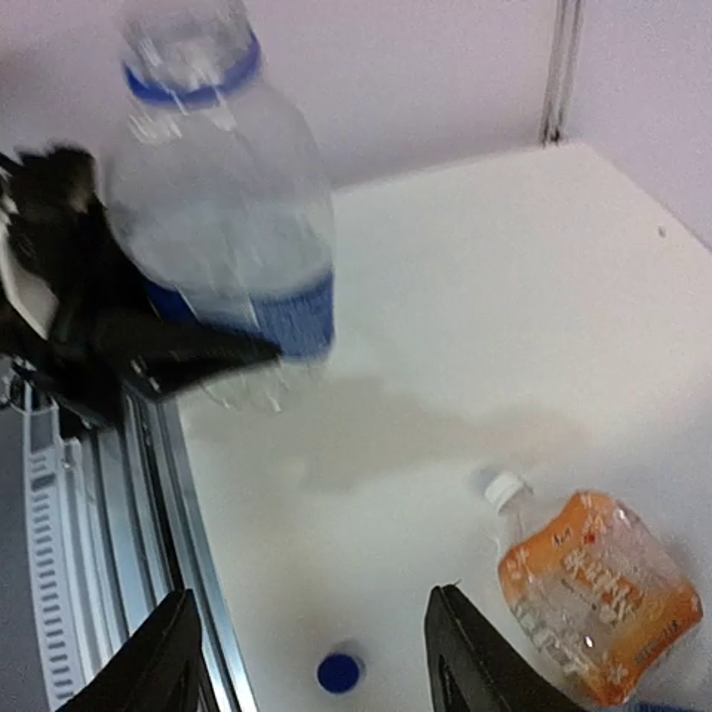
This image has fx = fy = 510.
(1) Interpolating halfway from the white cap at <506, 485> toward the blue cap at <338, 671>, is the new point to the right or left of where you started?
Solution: left
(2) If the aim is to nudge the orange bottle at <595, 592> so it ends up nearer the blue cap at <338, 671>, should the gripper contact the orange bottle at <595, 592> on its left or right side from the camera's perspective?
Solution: right
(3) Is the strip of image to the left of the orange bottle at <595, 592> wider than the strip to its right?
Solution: yes
